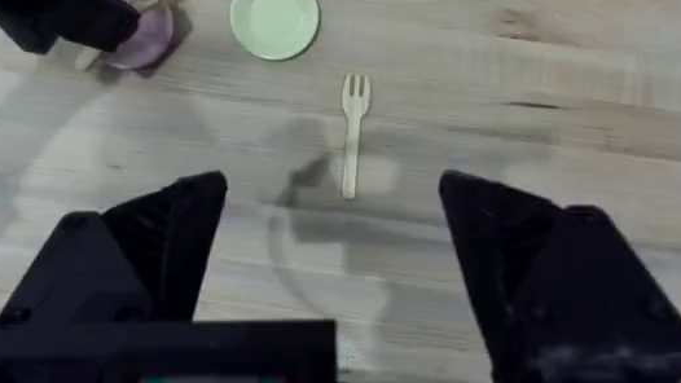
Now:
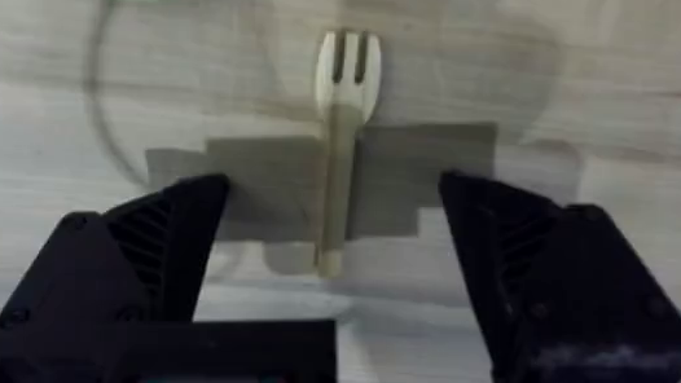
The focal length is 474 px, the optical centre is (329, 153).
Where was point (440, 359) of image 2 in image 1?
[413, 263]
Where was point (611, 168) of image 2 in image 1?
[483, 140]
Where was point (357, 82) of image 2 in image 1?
[360, 95]
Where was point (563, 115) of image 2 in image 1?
[454, 113]
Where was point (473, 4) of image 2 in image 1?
[407, 65]
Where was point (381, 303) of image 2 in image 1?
[376, 221]
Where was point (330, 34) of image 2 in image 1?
[348, 75]
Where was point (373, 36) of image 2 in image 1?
[366, 76]
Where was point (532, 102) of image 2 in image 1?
[439, 107]
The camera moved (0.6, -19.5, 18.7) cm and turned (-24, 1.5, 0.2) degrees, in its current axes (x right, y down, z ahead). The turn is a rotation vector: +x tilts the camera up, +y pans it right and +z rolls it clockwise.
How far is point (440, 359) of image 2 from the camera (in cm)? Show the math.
Same point in image 1: (413, 263)
Lens distortion: small
Without the rotation = (413, 263) rotated by (24, -1.5, -0.2) degrees = (400, 61)
Parallax in y = 61 − 359 = -298 px
Pixels from centre = 61 − 153 = -92 px
Depth = (focal length × move down − pixels from centre × move ahead) ÷ parallax = (474 × (-19.5) − (-92) × 18.7) ÷ (-298) = (-9243 − (-1720.4)) ÷ (-298) = -7522.6 ÷ (-298) = 25.2 cm
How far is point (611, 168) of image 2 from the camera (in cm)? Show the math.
Same point in image 1: (483, 140)
Lens distortion: small
Without the rotation = (483, 140) rotated by (24, -1.5, -0.2) degrees = (485, -73)
Parallax in y = -73 − 168 = -241 px
Pixels from centre = -73 − 153 = -226 px
Depth = (focal length × move down − pixels from centre × move ahead) ÷ parallax = (474 × (-19.5) − (-226) × 18.7) ÷ (-241) = (-9243 − (-4226.2)) ÷ (-241) = -5016.8 ÷ (-241) = 20.8 cm
